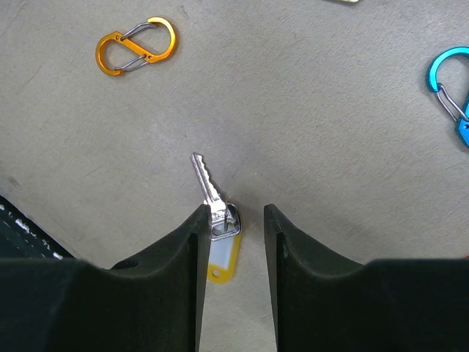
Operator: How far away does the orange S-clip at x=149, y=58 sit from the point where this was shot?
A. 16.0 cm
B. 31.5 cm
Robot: A. 16.0 cm
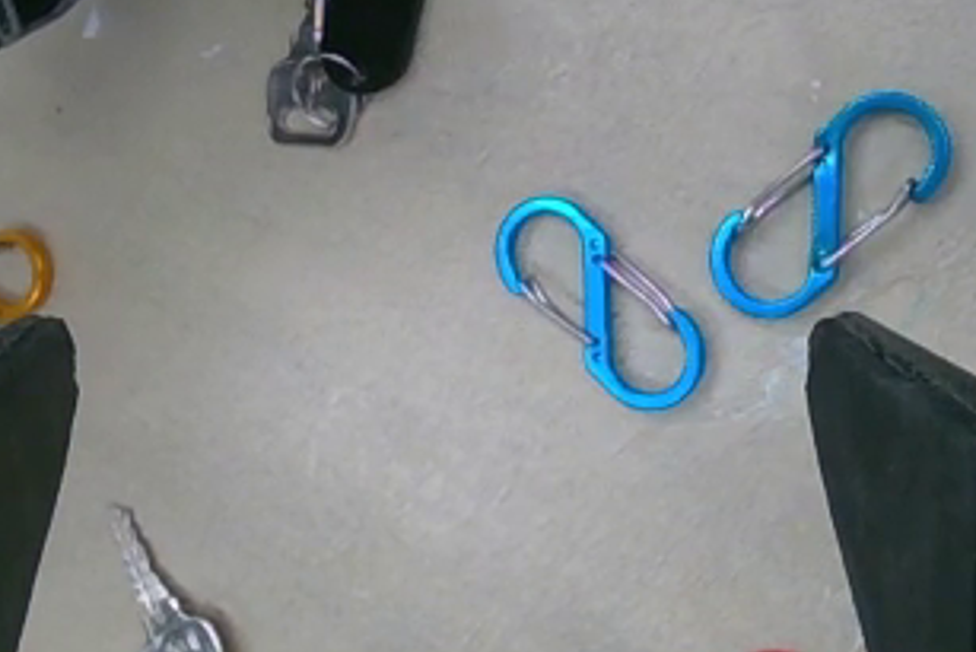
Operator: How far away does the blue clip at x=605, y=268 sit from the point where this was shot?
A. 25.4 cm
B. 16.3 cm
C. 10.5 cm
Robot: A. 25.4 cm
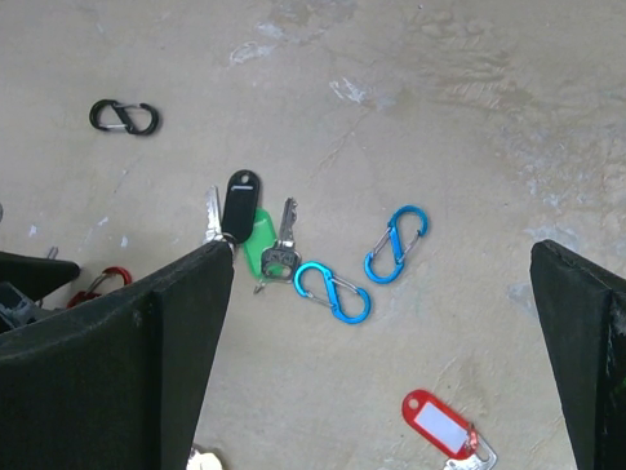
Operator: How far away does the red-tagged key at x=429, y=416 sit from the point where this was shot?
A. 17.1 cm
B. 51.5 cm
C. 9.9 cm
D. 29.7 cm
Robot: D. 29.7 cm
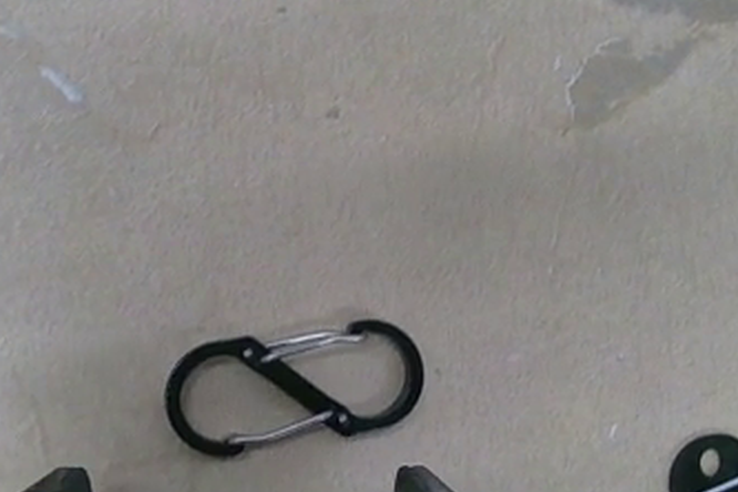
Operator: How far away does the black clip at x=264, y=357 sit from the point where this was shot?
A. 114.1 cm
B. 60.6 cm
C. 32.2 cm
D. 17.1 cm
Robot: D. 17.1 cm
